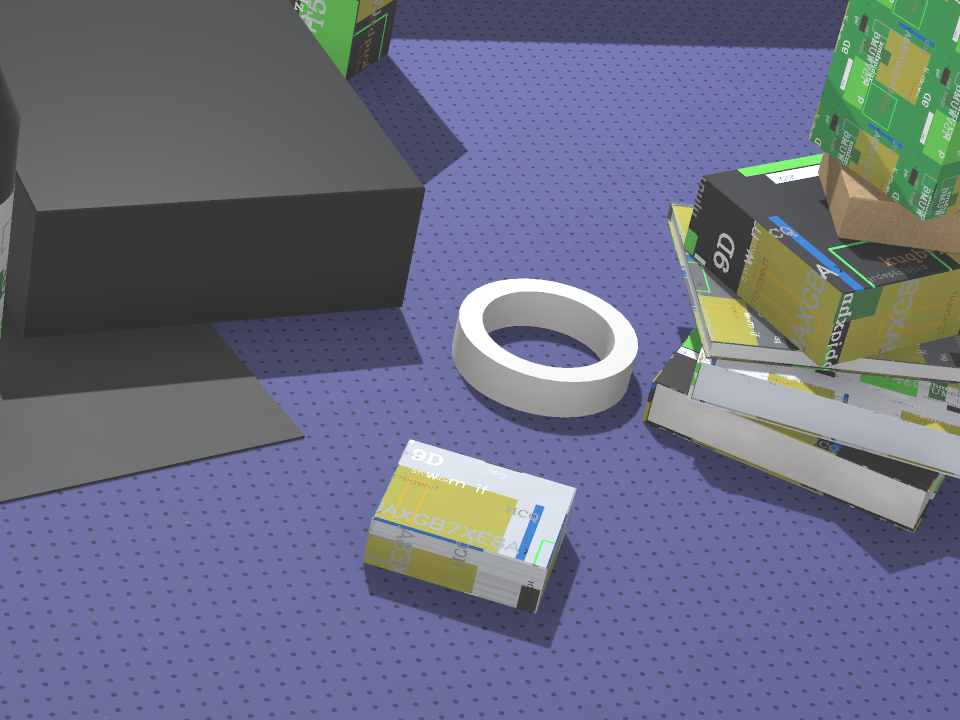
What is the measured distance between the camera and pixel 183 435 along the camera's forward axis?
131.9cm

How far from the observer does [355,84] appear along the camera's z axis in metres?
1.68

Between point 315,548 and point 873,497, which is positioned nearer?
point 315,548

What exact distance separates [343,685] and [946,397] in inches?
15.71

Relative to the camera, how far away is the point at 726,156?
1687 millimetres

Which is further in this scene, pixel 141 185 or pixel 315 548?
pixel 141 185

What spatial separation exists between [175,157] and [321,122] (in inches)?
4.00

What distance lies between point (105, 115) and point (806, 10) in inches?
26.69

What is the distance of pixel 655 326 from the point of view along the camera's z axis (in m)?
1.50

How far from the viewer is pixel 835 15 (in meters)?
1.91

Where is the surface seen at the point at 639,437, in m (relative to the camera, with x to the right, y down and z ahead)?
(0.088, 0.043, 1.397)

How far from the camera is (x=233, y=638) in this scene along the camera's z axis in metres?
1.20

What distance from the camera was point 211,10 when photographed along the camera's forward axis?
60.78 inches

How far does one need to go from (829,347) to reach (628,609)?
19.4cm

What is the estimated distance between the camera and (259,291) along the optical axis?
4.624 feet

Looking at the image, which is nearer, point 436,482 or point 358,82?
point 436,482

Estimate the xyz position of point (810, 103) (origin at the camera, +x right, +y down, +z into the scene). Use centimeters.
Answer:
(23.1, -17.9, 177.5)
